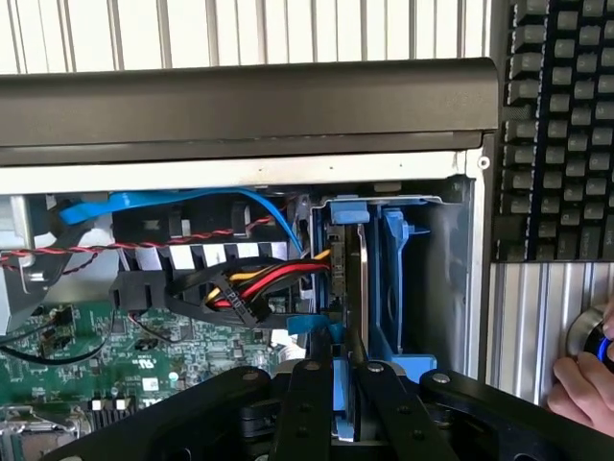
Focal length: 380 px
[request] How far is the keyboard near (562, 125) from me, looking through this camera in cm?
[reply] 28.3 cm
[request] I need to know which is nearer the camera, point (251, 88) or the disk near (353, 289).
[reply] Point (251, 88)
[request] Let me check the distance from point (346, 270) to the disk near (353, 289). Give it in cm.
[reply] 1.0 cm
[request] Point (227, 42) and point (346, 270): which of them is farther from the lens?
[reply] Point (227, 42)
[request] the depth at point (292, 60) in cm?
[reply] 31.1 cm
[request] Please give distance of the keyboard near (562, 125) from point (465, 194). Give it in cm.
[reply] 18.2 cm
